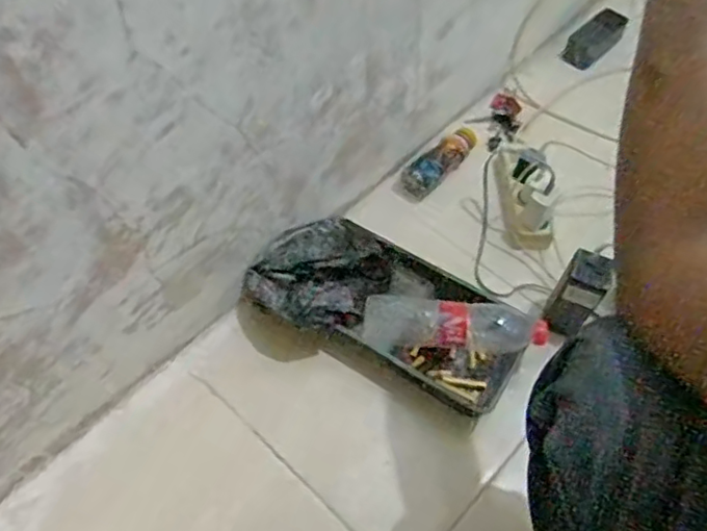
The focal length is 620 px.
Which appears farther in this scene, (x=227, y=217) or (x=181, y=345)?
(x=181, y=345)

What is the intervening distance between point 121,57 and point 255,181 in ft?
0.865

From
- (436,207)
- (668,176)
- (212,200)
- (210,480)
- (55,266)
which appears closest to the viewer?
(668,176)

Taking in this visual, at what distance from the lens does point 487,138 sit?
108.2 cm

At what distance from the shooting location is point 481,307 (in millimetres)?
802

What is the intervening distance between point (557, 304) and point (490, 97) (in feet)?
1.615

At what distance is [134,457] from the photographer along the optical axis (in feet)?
2.592

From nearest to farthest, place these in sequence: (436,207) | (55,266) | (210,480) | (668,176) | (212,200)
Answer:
(668,176), (55,266), (212,200), (210,480), (436,207)

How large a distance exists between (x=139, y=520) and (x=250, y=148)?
46.5 centimetres

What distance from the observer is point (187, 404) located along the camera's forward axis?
2.680 ft

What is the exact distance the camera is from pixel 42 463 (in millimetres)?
764

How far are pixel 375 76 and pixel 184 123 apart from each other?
292 millimetres

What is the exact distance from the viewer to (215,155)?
26.14 inches

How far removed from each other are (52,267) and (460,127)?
71.8 centimetres

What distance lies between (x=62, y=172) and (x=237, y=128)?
0.656 feet

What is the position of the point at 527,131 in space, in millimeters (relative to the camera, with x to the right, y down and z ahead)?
(316, -242, 1129)

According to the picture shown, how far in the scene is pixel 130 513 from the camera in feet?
2.486

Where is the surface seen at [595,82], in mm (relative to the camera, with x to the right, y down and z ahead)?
(464, -351, 1195)

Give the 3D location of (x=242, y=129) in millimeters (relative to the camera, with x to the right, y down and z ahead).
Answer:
(-120, -147, 672)

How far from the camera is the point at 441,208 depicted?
0.997m

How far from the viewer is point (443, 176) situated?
1.016 meters

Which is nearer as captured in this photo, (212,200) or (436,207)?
(212,200)

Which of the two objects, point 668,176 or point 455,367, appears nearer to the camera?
point 668,176
